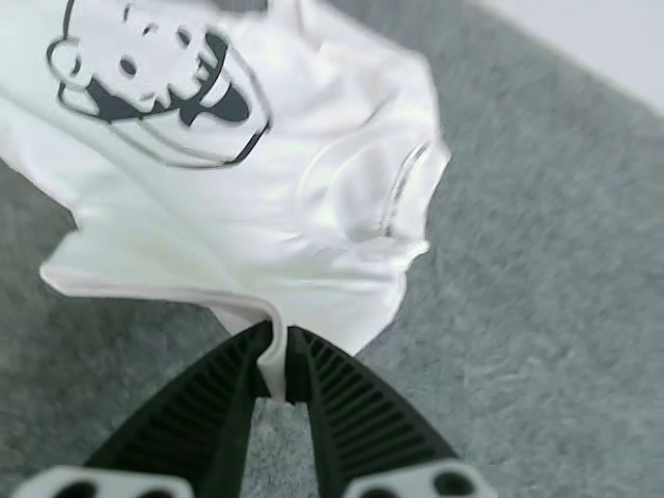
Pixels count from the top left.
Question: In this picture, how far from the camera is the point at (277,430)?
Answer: The depth is 9.2 in.

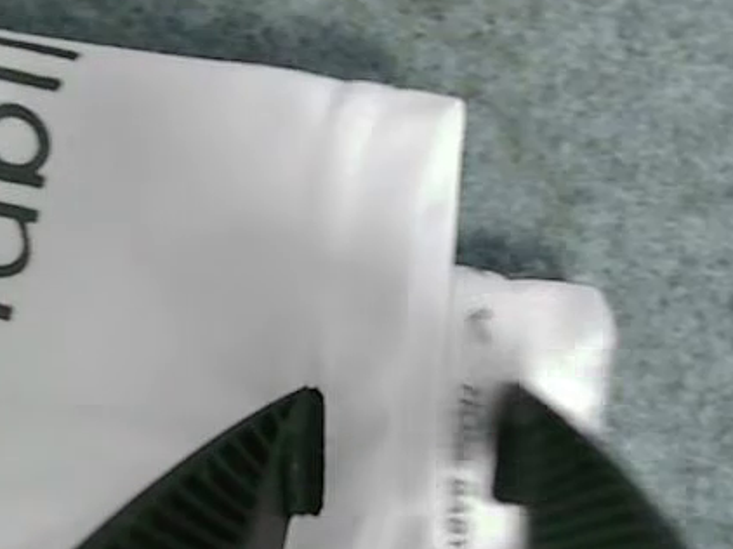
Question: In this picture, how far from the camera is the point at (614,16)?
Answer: The depth is 5.9 in.

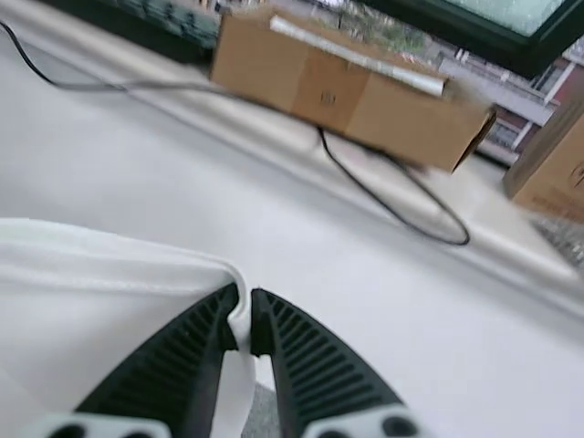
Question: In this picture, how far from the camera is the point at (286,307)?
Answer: The depth is 4.5 in.

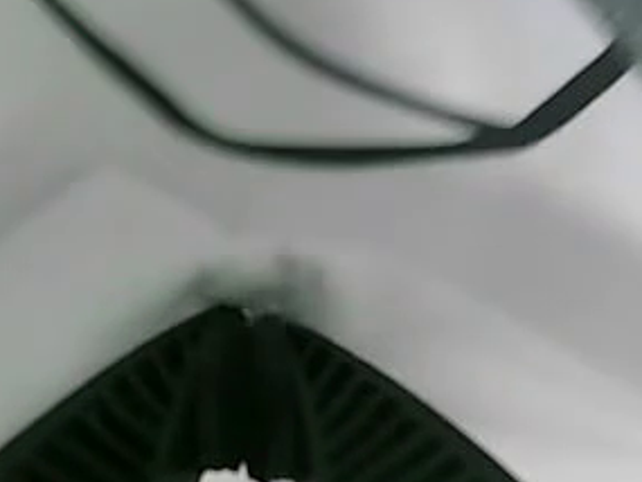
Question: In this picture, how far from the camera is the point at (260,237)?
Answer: The depth is 5.6 in.

